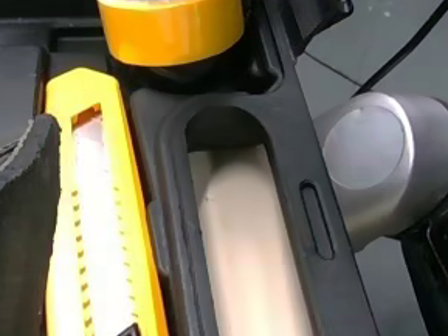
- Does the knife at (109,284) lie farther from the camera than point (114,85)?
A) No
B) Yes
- A
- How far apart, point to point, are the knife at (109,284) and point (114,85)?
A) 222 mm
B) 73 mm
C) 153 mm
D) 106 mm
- B
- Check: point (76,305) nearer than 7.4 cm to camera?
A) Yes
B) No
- B
